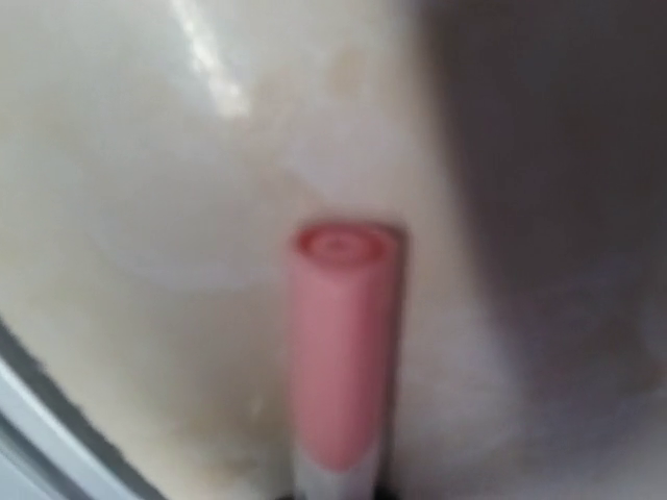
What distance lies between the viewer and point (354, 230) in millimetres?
61

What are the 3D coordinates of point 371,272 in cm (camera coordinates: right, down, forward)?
(0.5, 0.3, 6.1)

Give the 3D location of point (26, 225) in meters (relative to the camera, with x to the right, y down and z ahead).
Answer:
(-0.039, -0.003, 0.063)

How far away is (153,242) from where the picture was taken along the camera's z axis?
0.06 m

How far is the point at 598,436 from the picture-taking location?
0.272 feet

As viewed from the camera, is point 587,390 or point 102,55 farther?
point 587,390

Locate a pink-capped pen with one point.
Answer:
(338, 354)

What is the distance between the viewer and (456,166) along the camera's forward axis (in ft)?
0.18

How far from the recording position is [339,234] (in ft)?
0.20

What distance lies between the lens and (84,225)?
62 mm

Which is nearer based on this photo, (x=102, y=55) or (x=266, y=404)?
(x=102, y=55)

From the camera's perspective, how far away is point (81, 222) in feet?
0.20

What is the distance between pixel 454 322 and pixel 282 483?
47 millimetres

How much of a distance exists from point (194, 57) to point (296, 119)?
0.039 ft

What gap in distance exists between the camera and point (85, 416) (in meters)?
0.08

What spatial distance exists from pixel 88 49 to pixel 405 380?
5.8 centimetres

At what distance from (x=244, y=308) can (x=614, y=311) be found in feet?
0.17
